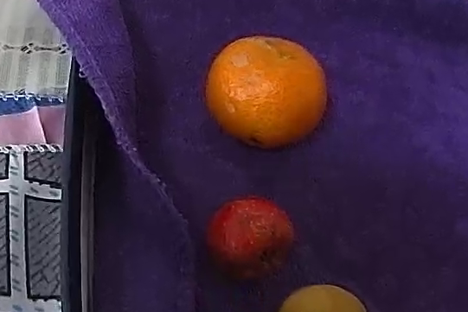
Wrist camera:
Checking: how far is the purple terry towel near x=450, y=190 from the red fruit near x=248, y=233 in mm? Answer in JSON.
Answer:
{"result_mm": 100}
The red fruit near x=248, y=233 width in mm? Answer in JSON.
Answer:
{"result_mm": 25}
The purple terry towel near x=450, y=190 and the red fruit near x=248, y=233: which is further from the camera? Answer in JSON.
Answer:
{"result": "purple terry towel"}
